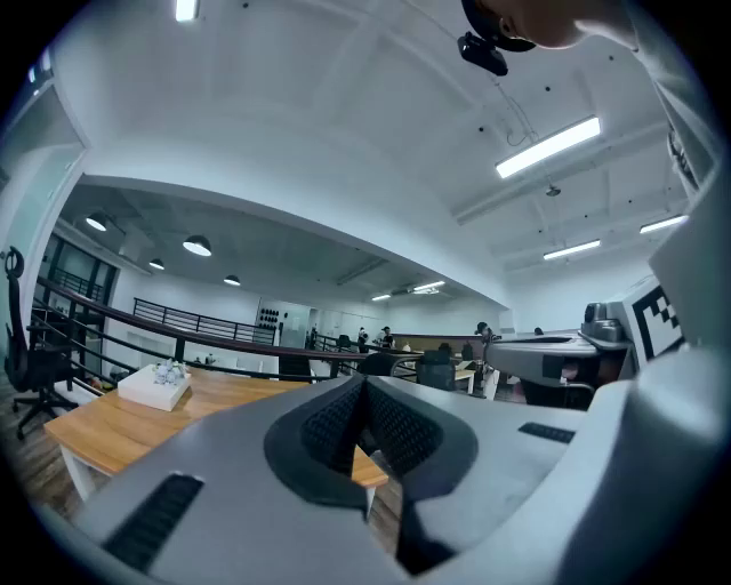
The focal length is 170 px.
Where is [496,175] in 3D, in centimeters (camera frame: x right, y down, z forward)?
(209.8, -185.4, 202.7)

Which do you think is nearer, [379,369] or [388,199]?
[379,369]

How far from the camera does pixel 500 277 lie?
3873mm

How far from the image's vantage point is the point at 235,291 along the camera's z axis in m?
5.76

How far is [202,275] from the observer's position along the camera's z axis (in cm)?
483.5

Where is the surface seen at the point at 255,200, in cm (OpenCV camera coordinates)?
(-95.0, -80.3, 126.2)

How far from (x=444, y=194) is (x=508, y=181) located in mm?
1119

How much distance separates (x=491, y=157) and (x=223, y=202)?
11.086ft

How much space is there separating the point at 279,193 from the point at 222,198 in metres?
0.52

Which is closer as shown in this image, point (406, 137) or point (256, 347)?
point (256, 347)

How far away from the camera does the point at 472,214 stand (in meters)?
2.69

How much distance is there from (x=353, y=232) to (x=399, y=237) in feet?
2.10

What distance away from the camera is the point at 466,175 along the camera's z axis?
2.20 meters

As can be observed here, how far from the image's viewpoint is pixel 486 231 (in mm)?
3156

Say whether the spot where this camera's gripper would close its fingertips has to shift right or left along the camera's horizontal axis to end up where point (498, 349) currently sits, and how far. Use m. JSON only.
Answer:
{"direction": "right", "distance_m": 0.118}

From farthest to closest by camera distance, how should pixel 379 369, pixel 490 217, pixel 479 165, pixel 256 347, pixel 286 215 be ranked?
1. pixel 490 217
2. pixel 479 165
3. pixel 286 215
4. pixel 256 347
5. pixel 379 369

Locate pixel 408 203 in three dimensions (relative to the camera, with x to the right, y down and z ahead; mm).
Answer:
(643, -1280, 2305)

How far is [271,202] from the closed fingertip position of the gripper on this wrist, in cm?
170.8

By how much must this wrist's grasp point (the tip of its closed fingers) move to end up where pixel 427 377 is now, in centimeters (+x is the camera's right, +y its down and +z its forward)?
(74.2, 95.6, 173.3)

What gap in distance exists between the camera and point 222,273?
204.04 inches

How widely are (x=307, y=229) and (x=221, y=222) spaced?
3758 mm

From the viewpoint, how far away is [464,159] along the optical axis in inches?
77.14

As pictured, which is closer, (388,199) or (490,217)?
(388,199)

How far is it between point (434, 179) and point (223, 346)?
3.44 m

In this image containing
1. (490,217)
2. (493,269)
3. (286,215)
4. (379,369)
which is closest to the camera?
(379,369)

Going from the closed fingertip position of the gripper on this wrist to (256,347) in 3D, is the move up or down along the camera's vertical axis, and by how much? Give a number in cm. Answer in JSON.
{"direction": "down", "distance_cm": 37.4}

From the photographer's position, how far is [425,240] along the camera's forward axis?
7.639ft
